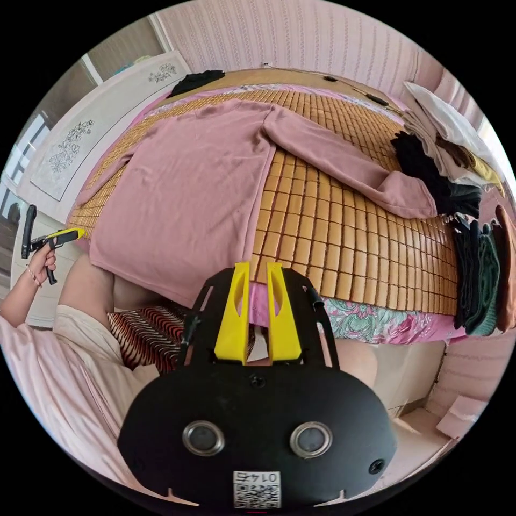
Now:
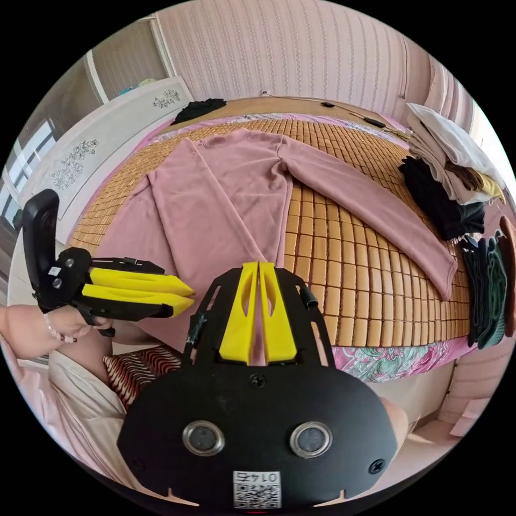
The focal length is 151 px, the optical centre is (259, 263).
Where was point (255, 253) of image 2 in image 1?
[234, 207]
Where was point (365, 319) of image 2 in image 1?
[335, 271]
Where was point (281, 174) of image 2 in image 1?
[265, 139]
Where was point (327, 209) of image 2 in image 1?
[307, 171]
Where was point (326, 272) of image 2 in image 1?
[298, 225]
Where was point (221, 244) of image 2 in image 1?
[205, 201]
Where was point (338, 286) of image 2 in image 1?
[309, 238]
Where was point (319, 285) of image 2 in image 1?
[290, 236]
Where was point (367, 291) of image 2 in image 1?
[339, 246]
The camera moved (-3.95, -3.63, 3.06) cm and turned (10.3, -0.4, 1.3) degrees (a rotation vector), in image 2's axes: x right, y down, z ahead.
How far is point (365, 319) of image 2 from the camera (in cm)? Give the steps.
In image 1: (335, 271)
Lens distortion: too large to triangulate
Depth ≈ 19.6 cm
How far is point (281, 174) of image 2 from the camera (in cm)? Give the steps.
In image 1: (265, 139)
Lens distortion: too large to triangulate
Depth ≈ 33.0 cm
